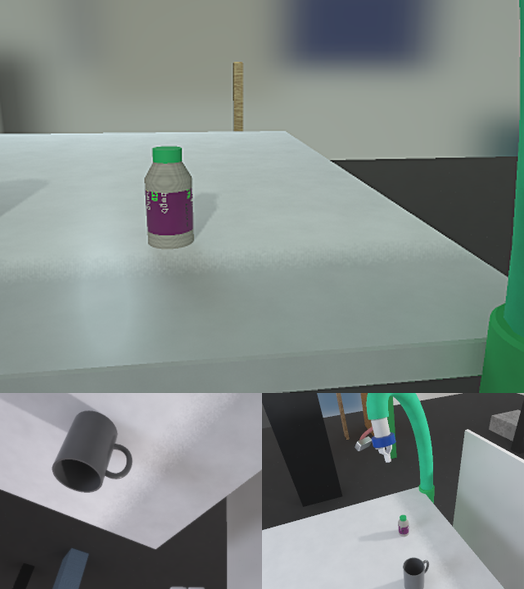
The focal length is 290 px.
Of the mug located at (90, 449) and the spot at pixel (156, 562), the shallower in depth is the mug located at (90, 449).
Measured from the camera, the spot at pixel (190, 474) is 57.5 cm away.
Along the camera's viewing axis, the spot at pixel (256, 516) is 90.3 cm out.
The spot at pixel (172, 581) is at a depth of 281.1 cm.
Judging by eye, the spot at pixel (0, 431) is 59.6 cm from the camera.
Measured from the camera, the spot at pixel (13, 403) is 54.0 cm away.
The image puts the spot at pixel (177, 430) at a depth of 50.4 cm.
